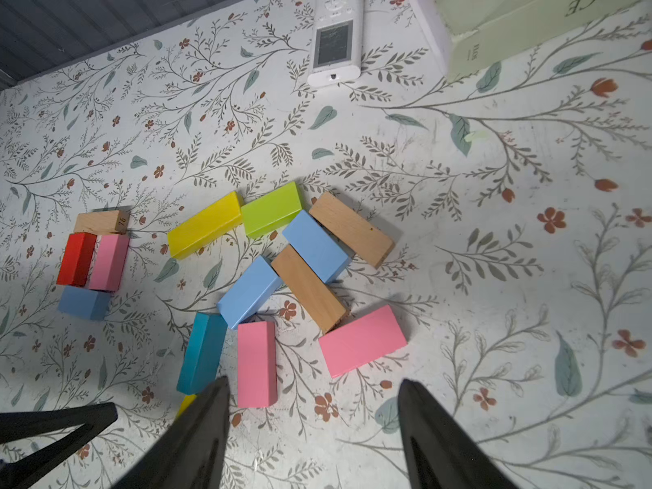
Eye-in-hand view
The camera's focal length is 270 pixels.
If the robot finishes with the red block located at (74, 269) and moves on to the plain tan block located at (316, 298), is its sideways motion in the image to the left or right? Right.
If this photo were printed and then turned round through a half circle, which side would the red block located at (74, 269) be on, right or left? Right.
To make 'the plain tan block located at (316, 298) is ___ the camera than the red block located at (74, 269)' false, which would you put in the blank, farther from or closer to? Farther from.
